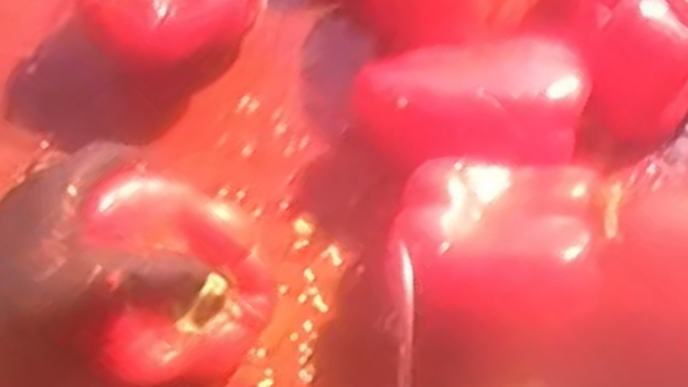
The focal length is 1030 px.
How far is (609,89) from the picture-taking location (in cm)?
53.3

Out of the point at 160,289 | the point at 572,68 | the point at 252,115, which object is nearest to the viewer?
the point at 160,289

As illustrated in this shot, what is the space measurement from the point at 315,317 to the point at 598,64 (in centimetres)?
19.6

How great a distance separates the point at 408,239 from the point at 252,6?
184 mm

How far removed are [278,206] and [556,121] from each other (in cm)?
15.9

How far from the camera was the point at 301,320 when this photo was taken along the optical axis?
539 millimetres

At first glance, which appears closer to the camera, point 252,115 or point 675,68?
point 675,68

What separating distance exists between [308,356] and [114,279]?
4.85 inches

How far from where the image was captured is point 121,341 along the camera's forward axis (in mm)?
472

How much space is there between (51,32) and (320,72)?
16.1 cm

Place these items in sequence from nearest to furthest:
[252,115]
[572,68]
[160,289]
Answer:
[160,289] < [572,68] < [252,115]

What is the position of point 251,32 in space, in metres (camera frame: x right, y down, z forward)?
(-0.054, -0.095, 0.610)

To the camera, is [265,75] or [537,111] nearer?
[537,111]

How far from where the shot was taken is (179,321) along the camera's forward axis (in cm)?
48.5

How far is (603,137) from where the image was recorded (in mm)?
554

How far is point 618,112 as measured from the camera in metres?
0.541

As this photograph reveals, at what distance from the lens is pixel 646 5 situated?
1.653 feet

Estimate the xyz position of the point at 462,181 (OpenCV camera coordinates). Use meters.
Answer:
(0.057, -0.006, 0.493)

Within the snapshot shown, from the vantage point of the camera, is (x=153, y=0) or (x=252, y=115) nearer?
(x=153, y=0)

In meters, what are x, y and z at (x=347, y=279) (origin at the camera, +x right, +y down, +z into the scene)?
(0.002, 0.046, 0.549)

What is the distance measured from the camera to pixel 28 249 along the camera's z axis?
1.439 feet

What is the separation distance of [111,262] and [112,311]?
26 millimetres

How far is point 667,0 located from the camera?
0.509m
